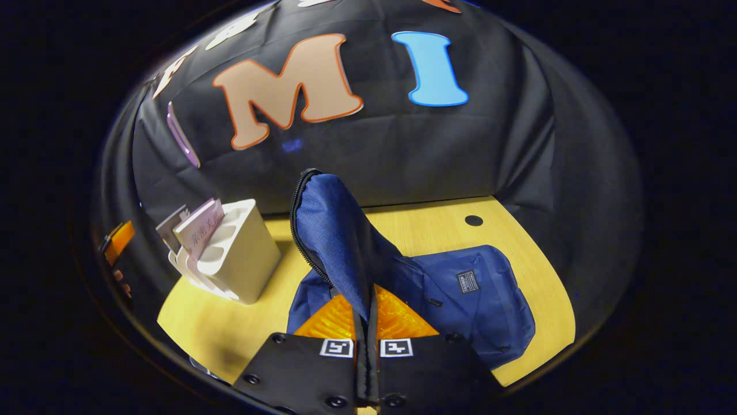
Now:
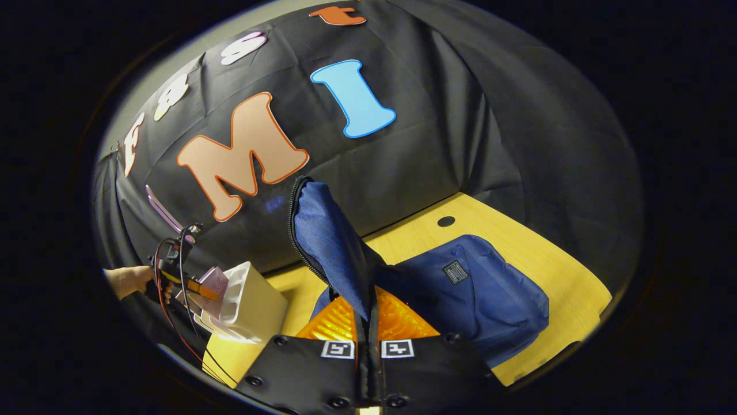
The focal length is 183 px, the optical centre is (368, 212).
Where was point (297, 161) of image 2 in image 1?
[347, 107]
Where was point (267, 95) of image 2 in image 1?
[340, 37]
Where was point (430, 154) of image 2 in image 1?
[484, 150]
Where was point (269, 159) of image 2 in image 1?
[317, 96]
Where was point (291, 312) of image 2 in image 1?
[282, 266]
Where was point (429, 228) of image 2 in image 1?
[455, 221]
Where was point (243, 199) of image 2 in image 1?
[272, 130]
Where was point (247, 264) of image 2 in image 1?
[251, 203]
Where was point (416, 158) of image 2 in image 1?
[470, 147]
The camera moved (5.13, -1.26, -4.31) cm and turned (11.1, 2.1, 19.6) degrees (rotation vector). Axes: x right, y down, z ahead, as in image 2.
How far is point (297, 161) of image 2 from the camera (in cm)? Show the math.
In image 1: (347, 107)
Lens distortion: too large to triangulate
Estimated depth ≈ 44.8 cm
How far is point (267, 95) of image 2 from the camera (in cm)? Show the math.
In image 1: (340, 37)
Lens distortion: too large to triangulate
Estimated depth ≈ 35.3 cm
